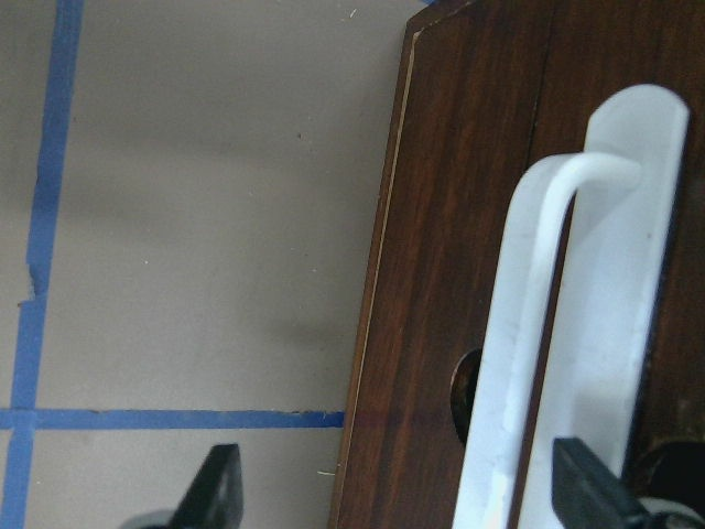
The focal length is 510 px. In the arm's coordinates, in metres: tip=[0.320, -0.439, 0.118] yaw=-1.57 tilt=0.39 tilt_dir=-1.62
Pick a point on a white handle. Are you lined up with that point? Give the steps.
White handle: at (622, 176)
Spot straight below the gripper: (393, 452)
Offset right in the picture ~ 0.045 m
Offset up in the picture ~ 0.083 m
Picture right, in the arm's axes = (cos(yaw), sin(yaw)) = (cos(-1.57), sin(-1.57)) = (0.001, -1.000)
Picture up, in the arm's axes = (-sin(yaw), cos(yaw)) = (1.000, 0.001)
Move = offset right * picture right + offset up * picture up = 0.045 * (0.001, -1.000) + 0.083 * (1.000, 0.001) = (0.083, -0.045) m
Goal = tip + move = (0.320, -0.439) + (0.083, -0.045) = (0.403, -0.484) m
Distance to move = sqrt(0.083**2 + (-0.045)**2) = 0.094 m
Lined up (within 0.02 m)? 0.094 >= 0.02, so no
